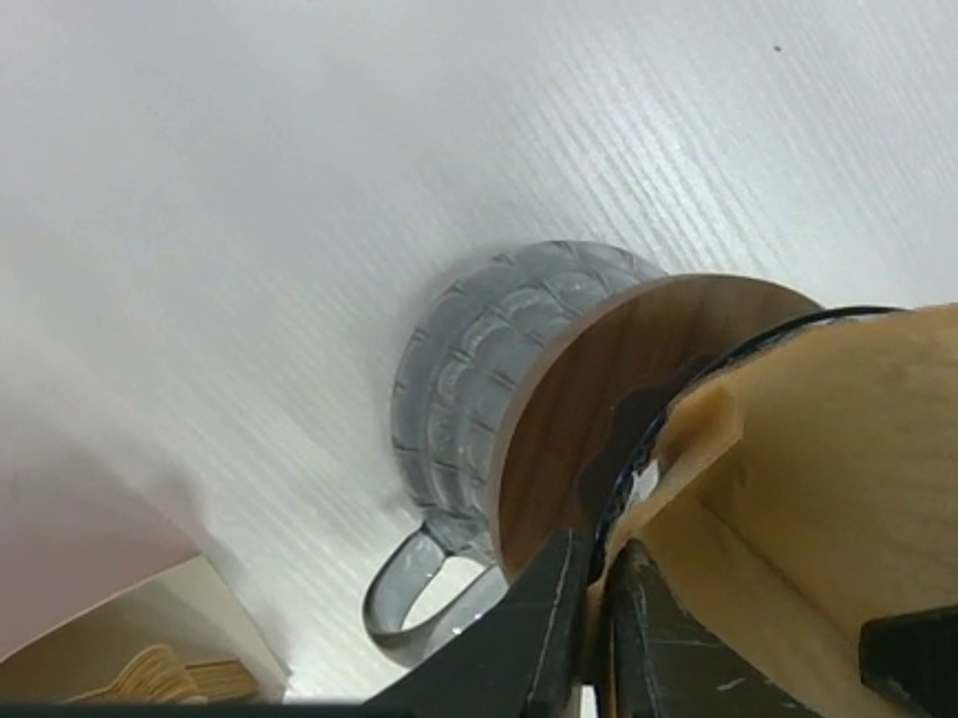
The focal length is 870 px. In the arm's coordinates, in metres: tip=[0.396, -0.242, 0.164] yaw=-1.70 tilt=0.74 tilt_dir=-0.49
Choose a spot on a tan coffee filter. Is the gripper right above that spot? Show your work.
Tan coffee filter: at (910, 473)
Where the gripper would land: (548, 514)
Offset right in the image ≈ 0.062 m
Offset up in the image ≈ 0.011 m
Image right, in the arm's axes = (cos(yaw), sin(yaw)) = (cos(-1.70), sin(-1.70)) = (-0.129, -0.992)
Image up, in the arm's axes = (-sin(yaw), cos(yaw)) = (0.992, -0.129)
Move = offset right × image right + offset up × image up = 0.062 × (-0.129, -0.992) + 0.011 × (0.992, -0.129) = (0.003, -0.063) m
Goal = tip + move = (0.396, -0.242) + (0.003, -0.063) = (0.399, -0.305) m
Distance to move = √(0.003² + (-0.063)²) = 0.063 m
Lined up (within 0.02 m)? 0.063 ≥ 0.02, so no
